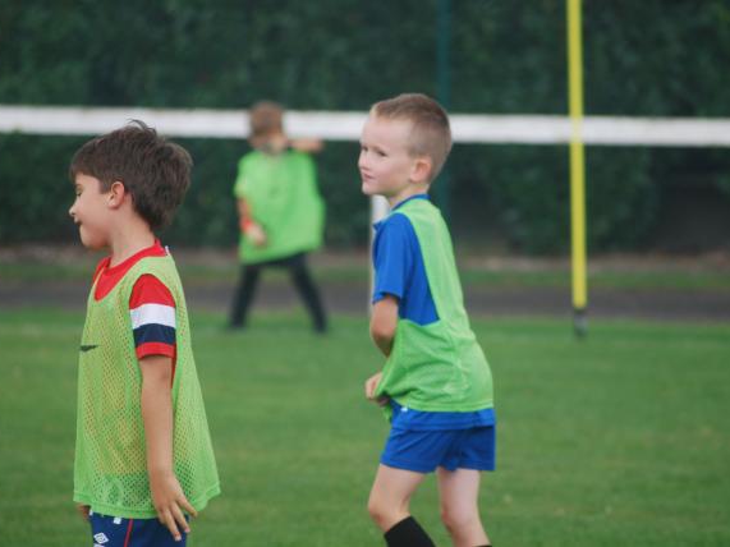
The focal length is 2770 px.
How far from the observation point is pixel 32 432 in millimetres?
14909

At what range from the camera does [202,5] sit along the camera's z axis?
2935 cm

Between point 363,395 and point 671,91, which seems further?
point 671,91

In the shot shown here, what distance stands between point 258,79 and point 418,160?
20831 mm

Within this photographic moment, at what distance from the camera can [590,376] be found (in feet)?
62.0

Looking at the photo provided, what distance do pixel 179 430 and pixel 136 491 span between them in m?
0.20

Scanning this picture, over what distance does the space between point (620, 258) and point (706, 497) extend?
17.3 metres

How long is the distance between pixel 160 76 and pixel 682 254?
593 cm

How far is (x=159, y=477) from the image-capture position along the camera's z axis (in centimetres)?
679

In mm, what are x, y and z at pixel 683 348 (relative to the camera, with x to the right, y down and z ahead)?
(2453, 576, 21340)

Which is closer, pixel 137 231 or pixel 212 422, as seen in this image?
pixel 137 231

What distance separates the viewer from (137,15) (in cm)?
2946

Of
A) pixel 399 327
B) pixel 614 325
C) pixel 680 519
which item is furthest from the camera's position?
pixel 614 325

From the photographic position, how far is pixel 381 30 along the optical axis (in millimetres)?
29156

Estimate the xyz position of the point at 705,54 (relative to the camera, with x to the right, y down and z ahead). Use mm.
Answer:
(3512, -2264, 28604)

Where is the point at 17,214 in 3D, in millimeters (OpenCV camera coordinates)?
(-3695, -632, 29444)

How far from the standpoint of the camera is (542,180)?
29.4 meters

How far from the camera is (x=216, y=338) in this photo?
2205 cm

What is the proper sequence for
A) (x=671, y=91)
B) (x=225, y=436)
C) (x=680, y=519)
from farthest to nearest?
(x=671, y=91) > (x=225, y=436) > (x=680, y=519)

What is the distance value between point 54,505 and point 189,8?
1779 cm

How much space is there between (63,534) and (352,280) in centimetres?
1838

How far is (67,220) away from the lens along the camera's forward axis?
1162 inches
